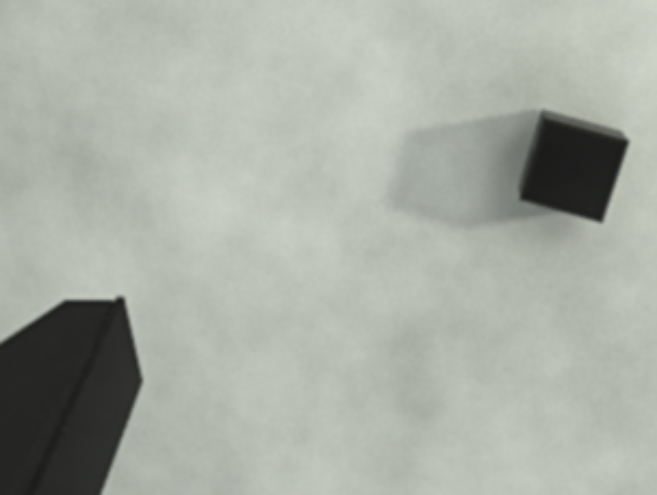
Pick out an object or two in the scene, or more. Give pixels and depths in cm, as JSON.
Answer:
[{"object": "block", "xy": [573, 166], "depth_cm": 25.0}]

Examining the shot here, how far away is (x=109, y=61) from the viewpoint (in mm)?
298

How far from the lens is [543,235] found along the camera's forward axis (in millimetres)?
283

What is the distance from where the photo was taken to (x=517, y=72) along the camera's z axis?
271mm

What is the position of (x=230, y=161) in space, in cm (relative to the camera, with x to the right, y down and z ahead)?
(-3.3, -2.9, 29.8)

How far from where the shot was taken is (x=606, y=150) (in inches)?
9.74

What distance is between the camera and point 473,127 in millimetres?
279

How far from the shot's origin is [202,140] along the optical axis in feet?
0.98

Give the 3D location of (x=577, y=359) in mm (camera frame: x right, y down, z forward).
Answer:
(84, 38, 291)

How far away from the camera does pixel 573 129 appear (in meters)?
0.25

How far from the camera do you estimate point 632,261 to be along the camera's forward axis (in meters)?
0.28
